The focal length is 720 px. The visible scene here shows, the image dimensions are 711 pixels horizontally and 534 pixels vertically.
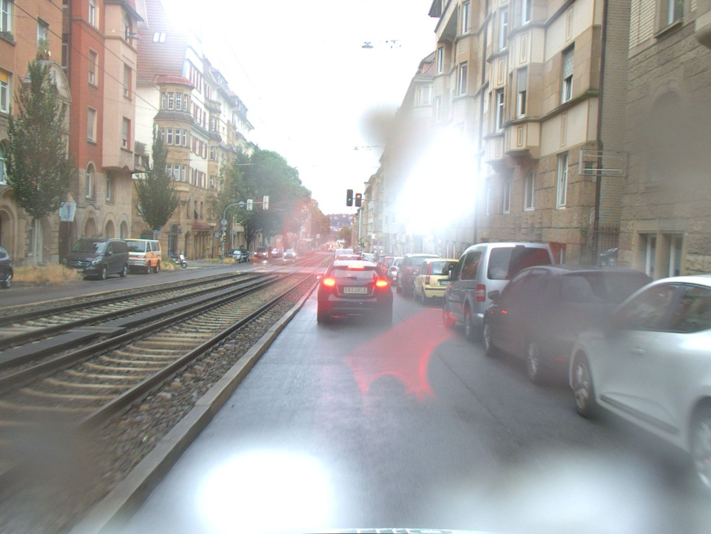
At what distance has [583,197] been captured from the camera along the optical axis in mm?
21162

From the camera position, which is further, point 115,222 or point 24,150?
point 115,222

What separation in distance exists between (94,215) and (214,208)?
2949 centimetres

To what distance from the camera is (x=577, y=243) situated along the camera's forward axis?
21525mm

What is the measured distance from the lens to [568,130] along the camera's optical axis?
75.0ft

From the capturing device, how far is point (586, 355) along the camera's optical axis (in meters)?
7.52

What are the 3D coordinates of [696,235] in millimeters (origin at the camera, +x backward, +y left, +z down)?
(-14380, -6846, -611)

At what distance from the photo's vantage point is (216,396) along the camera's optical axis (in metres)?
7.62

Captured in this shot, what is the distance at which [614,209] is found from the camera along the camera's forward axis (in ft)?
69.4

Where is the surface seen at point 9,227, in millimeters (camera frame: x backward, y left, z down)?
(-34739, 16732, -1840)

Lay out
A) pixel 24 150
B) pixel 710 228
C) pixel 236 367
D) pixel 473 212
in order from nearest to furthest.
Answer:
pixel 236 367 < pixel 710 228 < pixel 24 150 < pixel 473 212

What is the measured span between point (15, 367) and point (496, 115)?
24.9 m

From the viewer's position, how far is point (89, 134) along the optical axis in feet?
148

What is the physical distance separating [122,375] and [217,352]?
2329mm

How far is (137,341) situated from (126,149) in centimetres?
3938

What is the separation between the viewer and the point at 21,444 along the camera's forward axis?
626cm

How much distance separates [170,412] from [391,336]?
724cm

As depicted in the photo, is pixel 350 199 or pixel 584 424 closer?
pixel 584 424

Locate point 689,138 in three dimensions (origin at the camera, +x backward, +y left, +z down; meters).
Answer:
(-14.80, -6.91, -2.53)

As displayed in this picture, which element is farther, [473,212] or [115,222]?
[115,222]

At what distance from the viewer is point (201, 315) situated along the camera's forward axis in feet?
57.8

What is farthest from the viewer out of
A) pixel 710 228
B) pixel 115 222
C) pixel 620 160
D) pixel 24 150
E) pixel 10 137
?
pixel 115 222

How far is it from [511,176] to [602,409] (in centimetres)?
2476
